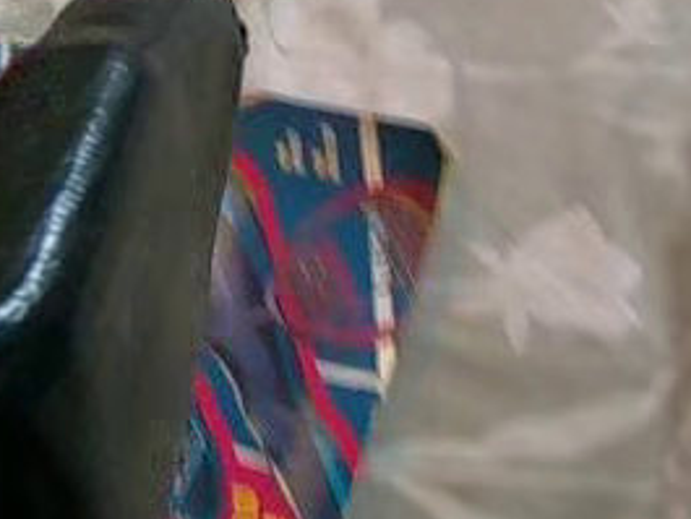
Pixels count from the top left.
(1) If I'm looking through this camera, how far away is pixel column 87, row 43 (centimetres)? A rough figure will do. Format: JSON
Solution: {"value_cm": 7}
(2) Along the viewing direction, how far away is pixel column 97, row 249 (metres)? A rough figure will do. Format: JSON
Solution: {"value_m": 0.06}
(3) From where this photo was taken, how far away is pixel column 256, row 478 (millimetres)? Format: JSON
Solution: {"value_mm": 280}
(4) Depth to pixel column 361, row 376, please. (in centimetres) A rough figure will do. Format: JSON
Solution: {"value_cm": 29}
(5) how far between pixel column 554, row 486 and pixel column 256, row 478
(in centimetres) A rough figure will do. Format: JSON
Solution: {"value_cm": 8}
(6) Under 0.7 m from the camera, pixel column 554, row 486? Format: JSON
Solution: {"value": true}
